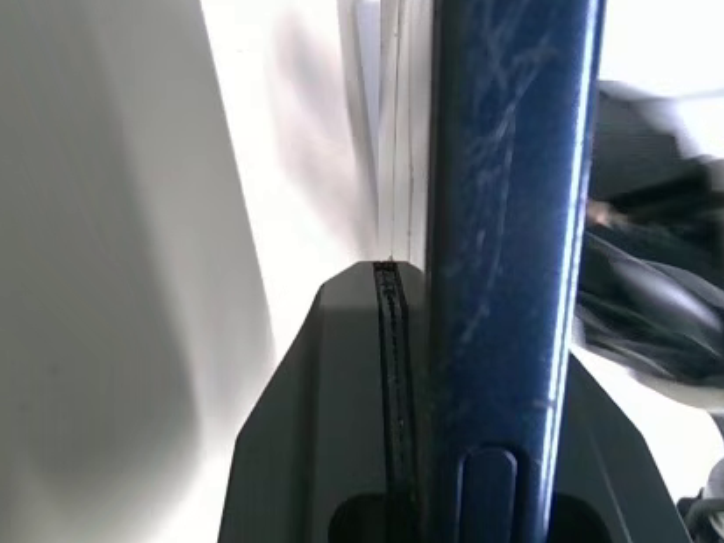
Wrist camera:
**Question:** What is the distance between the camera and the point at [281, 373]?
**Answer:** About 7.1 cm.

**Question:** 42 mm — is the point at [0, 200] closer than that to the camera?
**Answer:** No.

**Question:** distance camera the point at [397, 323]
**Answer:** About 7.3 cm.

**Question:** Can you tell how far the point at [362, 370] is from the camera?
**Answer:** About 6.8 cm.

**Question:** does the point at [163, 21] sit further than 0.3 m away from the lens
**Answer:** No.

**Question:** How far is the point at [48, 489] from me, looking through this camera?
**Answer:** About 9.2 cm.

